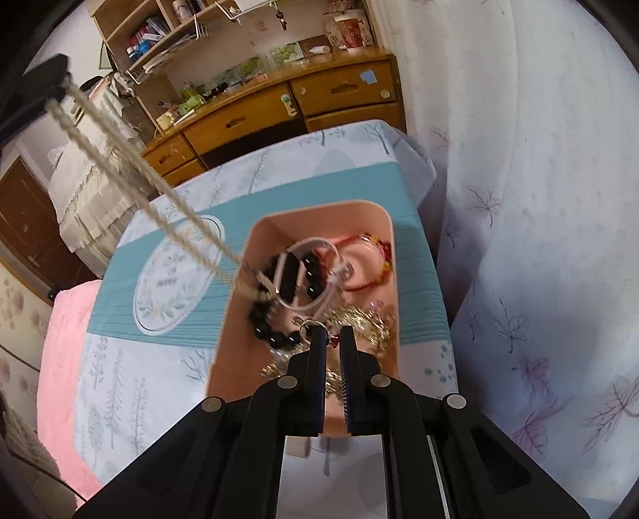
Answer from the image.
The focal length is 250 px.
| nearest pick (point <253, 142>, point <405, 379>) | point <405, 379> |
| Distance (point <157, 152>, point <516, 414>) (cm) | 149.0 |
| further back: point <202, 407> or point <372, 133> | point <372, 133> |
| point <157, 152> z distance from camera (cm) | 82.1 |
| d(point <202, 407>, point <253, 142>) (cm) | 99.8 |
